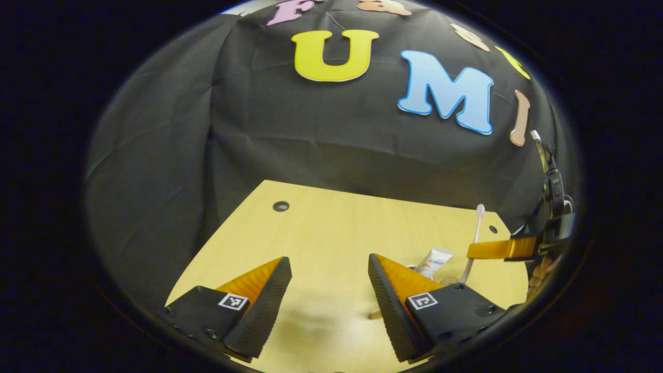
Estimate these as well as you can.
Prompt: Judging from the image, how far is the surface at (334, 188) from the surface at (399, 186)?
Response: Approx. 29 cm.

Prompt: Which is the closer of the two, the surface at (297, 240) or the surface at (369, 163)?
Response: The surface at (297, 240).

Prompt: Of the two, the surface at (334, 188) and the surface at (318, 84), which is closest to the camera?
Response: The surface at (318, 84).

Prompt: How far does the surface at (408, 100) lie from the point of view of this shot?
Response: Approx. 49 cm.

